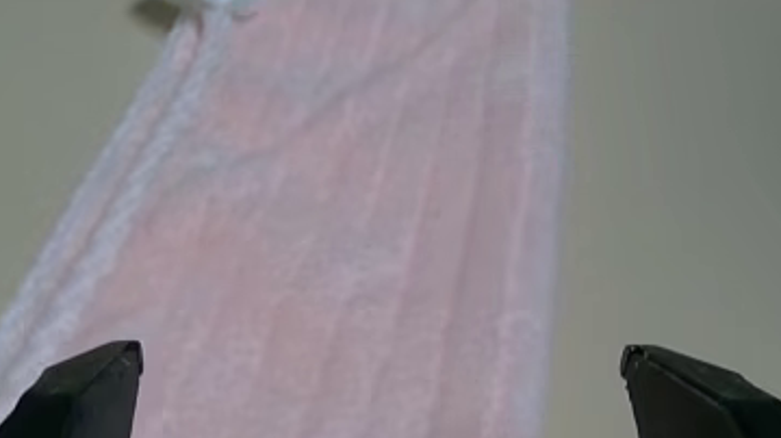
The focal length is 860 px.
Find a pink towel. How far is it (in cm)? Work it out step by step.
Location: (313, 215)
Edge pixels: (102, 158), (536, 421)
Apparent size = sqrt((536 - 102)**2 + (421 - 158)**2) = 507 px
True size ~ 14.0 cm
Depth = focal length * true size / apparent size = 860 * 14.0 / 507 = 23.7 cm
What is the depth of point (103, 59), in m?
0.284
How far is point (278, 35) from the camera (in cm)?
28.1
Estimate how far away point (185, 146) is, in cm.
24.4
